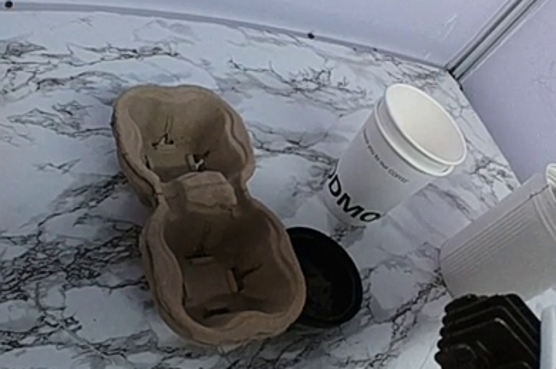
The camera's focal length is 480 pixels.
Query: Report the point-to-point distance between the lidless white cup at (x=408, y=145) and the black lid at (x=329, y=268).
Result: Straight line: 12.6cm.
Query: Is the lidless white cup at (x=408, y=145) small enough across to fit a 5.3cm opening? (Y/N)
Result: N
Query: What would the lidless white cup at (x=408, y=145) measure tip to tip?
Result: It's about 13.9cm long.
